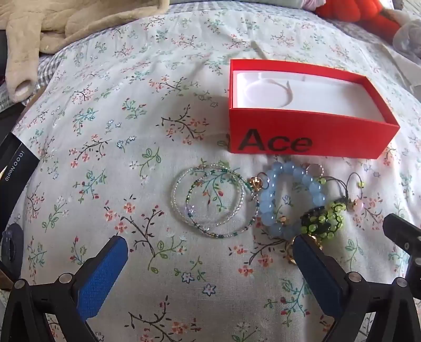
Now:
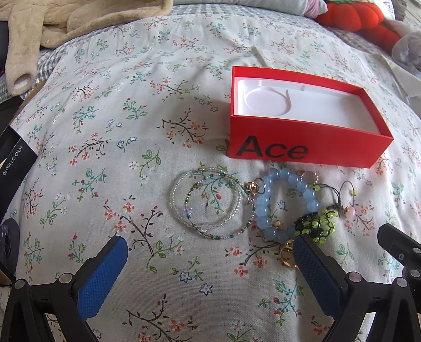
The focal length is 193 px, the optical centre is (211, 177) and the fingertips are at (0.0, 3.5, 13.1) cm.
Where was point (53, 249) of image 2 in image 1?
[55, 252]
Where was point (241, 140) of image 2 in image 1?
[242, 133]
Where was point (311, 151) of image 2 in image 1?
[315, 143]
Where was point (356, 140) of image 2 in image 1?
[360, 130]
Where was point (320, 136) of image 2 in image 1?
[324, 126]
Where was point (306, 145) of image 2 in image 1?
[309, 137]
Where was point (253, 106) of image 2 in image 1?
[253, 98]
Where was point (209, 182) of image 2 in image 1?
[210, 179]
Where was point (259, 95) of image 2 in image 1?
[260, 88]
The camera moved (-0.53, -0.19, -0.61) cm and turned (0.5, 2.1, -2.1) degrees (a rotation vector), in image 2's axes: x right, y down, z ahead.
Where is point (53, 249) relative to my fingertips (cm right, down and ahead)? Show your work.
Match in image 1: (55, 252)
Lens distortion: too large to triangulate
Depth ≈ 13.7 cm
Right of the camera ≈ -16.2 cm
Down from the camera ≈ 7.4 cm
Offset = (right, down, depth) - fingertips = (-16.2, 7.4, 13.7) - (0.0, 3.5, 13.1) = (-16.2, 3.9, 0.6) cm
Between the fingers? no
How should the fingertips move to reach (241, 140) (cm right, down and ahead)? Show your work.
Match in image 1: (242, 133)
Lens distortion: small
Without the rotation = (242, 133) rotated by (-0.5, -2.1, 2.1) degrees = (236, 136)
Shift in x = 236 - 241 = -5 px, too small to triangulate
Depth ≈ 17.3 cm
Right of the camera = (x - centre x) * depth / focal length = (241 - 211) * 17.3 / 193 = 2.7 cm
Down from the camera = (y - centre y) * depth / focal length = (140 - 177) * 17.3 / 193 = -3.3 cm
Offset = (right, down, depth) - fingertips = (2.7, -3.3, 17.3) - (0.0, 3.5, 13.1) = (2.7, -6.8, 4.2) cm
Between the fingers? no
